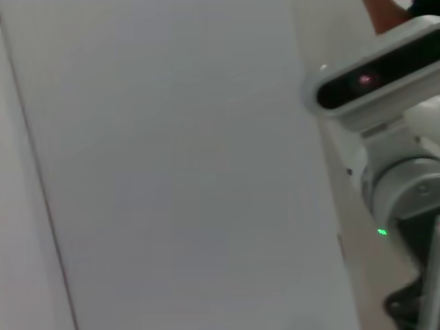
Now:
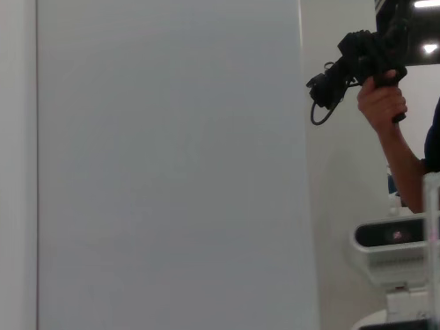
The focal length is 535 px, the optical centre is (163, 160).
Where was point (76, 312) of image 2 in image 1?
[90, 224]
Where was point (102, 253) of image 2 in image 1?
[104, 162]
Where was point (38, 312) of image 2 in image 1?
[53, 230]
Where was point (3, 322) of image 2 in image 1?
[18, 245]
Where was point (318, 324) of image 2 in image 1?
[330, 193]
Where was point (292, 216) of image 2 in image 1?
[290, 90]
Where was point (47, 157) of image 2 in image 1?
[28, 76]
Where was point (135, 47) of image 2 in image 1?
out of view
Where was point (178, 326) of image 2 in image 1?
[191, 219]
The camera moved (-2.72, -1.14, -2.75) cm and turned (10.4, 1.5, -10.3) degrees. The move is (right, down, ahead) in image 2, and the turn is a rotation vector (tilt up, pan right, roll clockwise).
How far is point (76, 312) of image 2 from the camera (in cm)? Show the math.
Same point in image 1: (90, 224)
Lens distortion: small
Without the rotation = (90, 224) rotated by (-10.4, -1.5, 10.3) degrees = (53, 310)
Parallax in x = 53 − 76 = -23 px
Pixels from centre = 53 − 163 = -110 px
Depth = (focal length × move right − pixels from centre × move ahead) / parallax = (535 × (-2.72) − (-110) × (-2.75)) / (-23) = (-1455.2 − 302.5) / (-23) = -1757.7 / (-23) = 76.4 cm
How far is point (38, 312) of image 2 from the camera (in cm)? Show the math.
Same point in image 1: (53, 230)
Lens distortion: small
Without the rotation = (53, 230) rotated by (-10.4, -1.5, 10.3) degrees = (14, 309)
Parallax in x = 14 − 38 = -24 px
Pixels from centre = 14 − 163 = -149 px
Depth = (focal length × move right − pixels from centre × move ahead) / parallax = (535 × (-2.72) − (-149) × (-2.75)) / (-24) = (-1455.2 − 409.75) / (-24) = -1864.95 / (-24) = 77.7 cm
